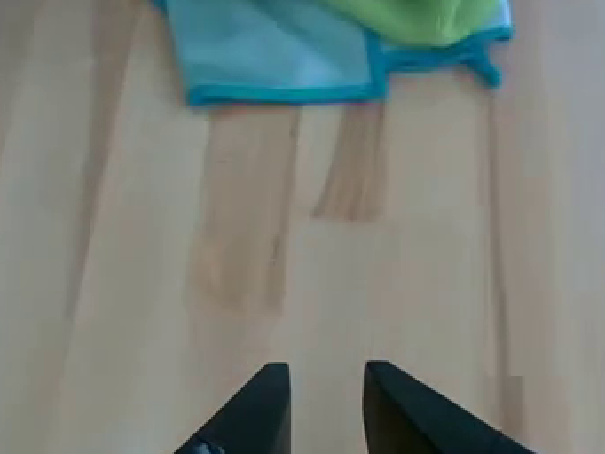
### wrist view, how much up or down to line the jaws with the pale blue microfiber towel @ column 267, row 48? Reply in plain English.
0.070 m up in the tool frame.

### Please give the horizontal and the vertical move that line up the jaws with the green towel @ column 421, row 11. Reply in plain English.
0.054 m right and 0.087 m up, then it's aligned.

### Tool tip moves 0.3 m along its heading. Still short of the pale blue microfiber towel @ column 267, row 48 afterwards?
no

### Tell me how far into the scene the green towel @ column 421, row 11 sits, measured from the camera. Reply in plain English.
About 0.279 m from the camera.

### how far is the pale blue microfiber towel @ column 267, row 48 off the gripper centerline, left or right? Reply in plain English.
0.021 m left, approximately.

